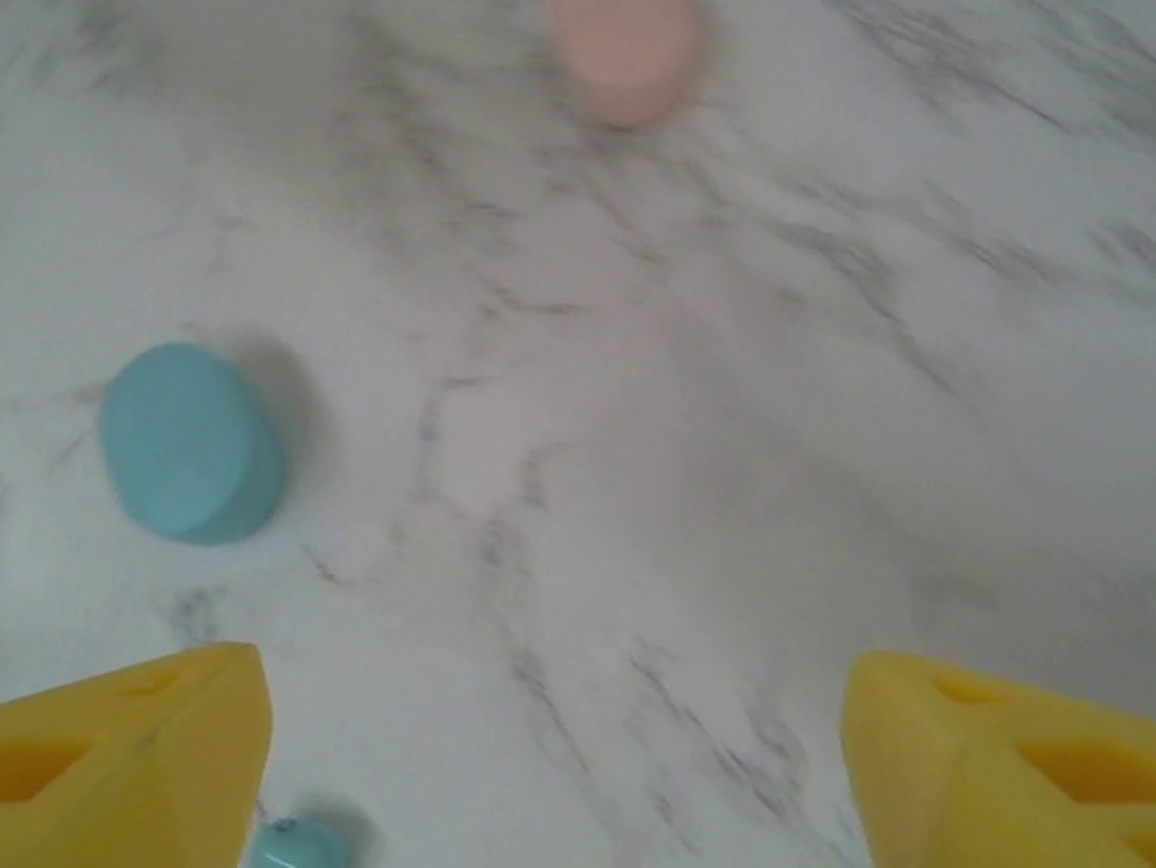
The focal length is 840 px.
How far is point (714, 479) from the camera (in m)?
0.214
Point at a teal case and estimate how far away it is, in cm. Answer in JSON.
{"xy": [193, 443], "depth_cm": 22.2}
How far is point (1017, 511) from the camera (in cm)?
19.5
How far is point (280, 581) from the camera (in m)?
0.227
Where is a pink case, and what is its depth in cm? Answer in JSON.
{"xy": [625, 37], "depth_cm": 24.9}
